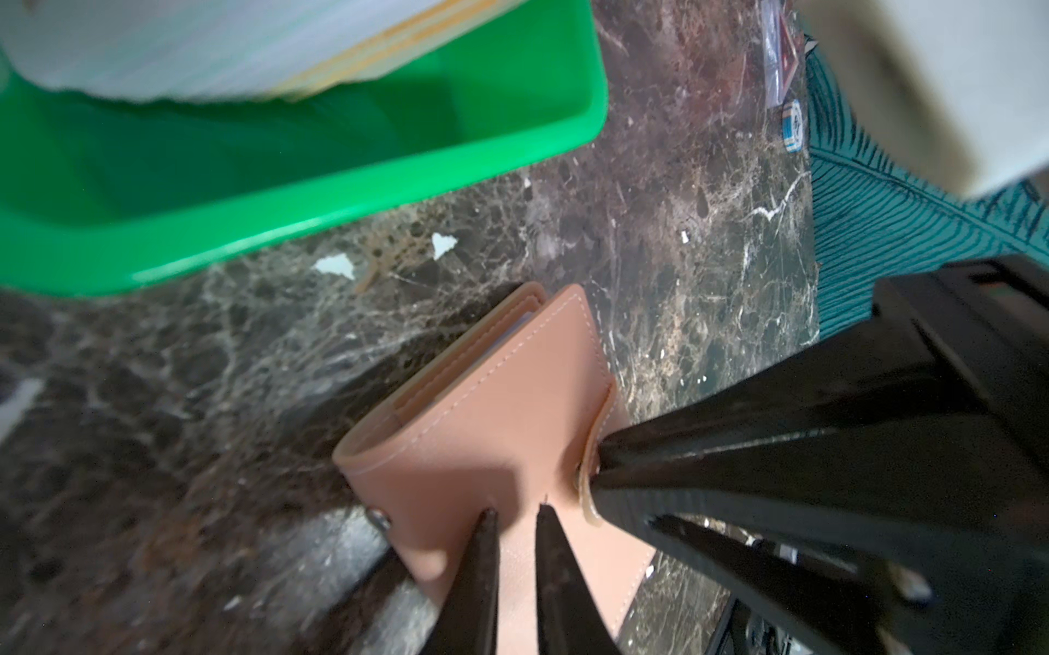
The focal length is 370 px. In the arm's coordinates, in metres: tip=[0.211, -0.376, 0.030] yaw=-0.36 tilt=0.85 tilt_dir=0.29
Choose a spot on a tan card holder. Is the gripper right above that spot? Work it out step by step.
Tan card holder: at (482, 435)
Where the gripper would land: (504, 525)
Gap right in the picture ≈ -0.008 m
Gap up in the picture ≈ 0.024 m
Picture right, in the arm's axes = (cos(yaw), sin(yaw)) = (cos(-0.36), sin(-0.36)) = (0.936, -0.352)
Picture up, in the arm's axes = (-sin(yaw), cos(yaw)) = (0.352, 0.936)
Move = gap right · picture right + gap up · picture up = -0.008 · (0.936, -0.352) + 0.024 · (0.352, 0.936) = (0.001, 0.025) m
Target = tip + move = (0.211, -0.376) + (0.001, 0.025) = (0.212, -0.351) m
Length of the move = √(0.001² + 0.025²) = 0.025 m
Lined up (within 0.02 m)? 0.025 ≥ 0.02, so no
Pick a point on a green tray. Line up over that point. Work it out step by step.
Green tray: at (140, 192)
Where the gripper would land: (504, 525)
Gap right in the picture ≈ -0.068 m
Gap up in the picture ≈ 0.070 m
Picture right, in the arm's axes = (cos(yaw), sin(yaw)) = (cos(-0.36), sin(-0.36)) = (0.936, -0.352)
Picture up, in the arm's axes = (-sin(yaw), cos(yaw)) = (0.352, 0.936)
Move = gap right · picture right + gap up · picture up = -0.068 · (0.936, -0.352) + 0.070 · (0.352, 0.936) = (-0.039, 0.089) m
Target = tip + move = (0.211, -0.376) + (-0.039, 0.089) = (0.172, -0.287) m
Length of the move = √((-0.039)² + 0.089²) = 0.097 m
Lined up already (within 0.02 m)? 0.097 ≥ 0.02, so no
